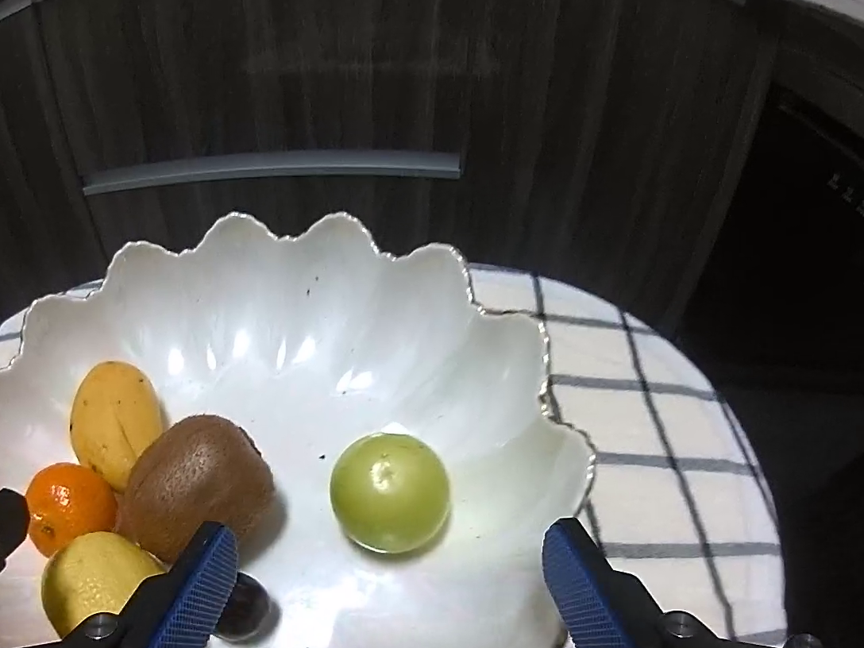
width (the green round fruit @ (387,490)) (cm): 4.6
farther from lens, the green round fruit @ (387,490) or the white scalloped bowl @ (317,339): white scalloped bowl
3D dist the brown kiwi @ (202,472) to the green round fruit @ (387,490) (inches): 2.7
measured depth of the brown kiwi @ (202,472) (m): 0.171
